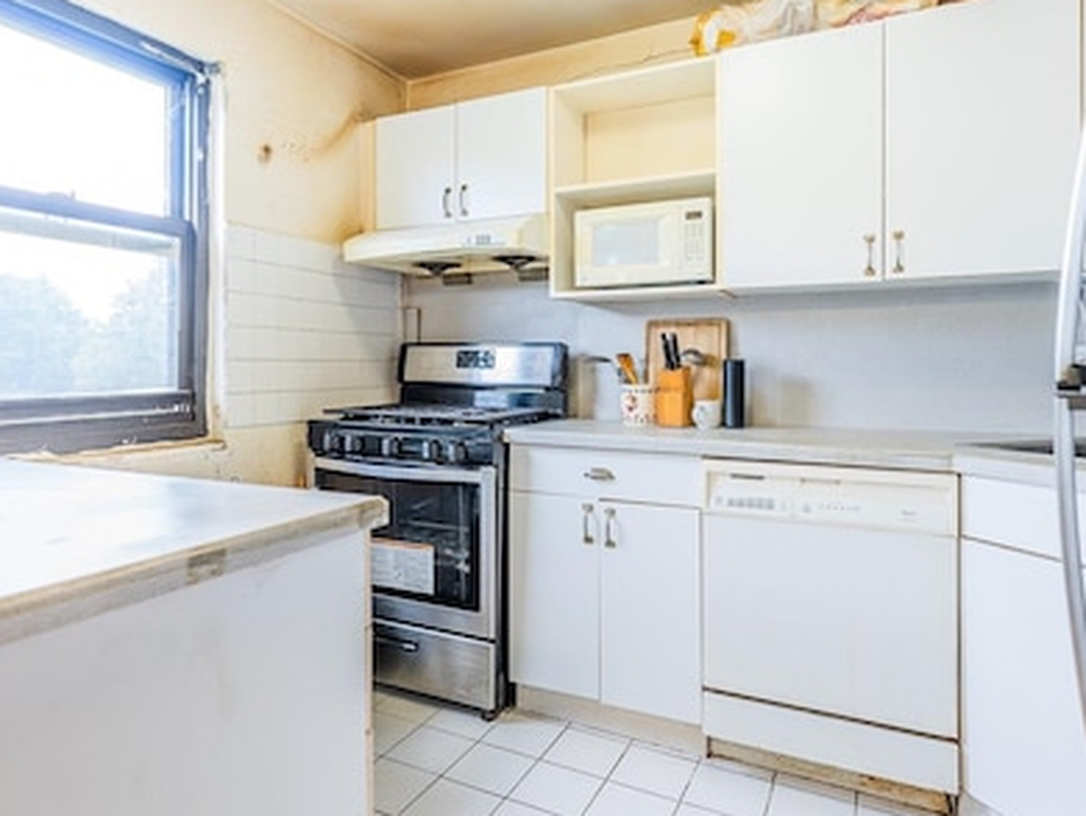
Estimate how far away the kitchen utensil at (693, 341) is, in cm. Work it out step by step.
Edge pixels: (644, 353), (731, 353)
True size ≈ 31.2 cm
Size in the image = 731 − 644 = 87 px
Focal length ≈ 690 px
Distance from the camera = focal length × true size ÷ size in the image = 690 × 31.2 ÷ 87 = 247.4 cm
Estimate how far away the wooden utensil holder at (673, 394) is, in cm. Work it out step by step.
Edge pixels: (673, 369), (673, 428)
True size ≈ 20.3 cm
Size in the image = 428 − 369 = 59 px
Distance from the camera = focal length × true size ÷ size in the image = 690 × 20.3 ÷ 59 = 237.4 cm
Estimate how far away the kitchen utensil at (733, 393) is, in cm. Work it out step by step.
Edge pixels: (734, 357), (733, 429)
True size ≈ 23.9 cm
Size in the image = √((734 − 733)² + (429 − 357)²) = 72 px
Distance from the camera = focal length × true size ÷ size in the image = 690 × 23.9 ÷ 72 = 229.0 cm
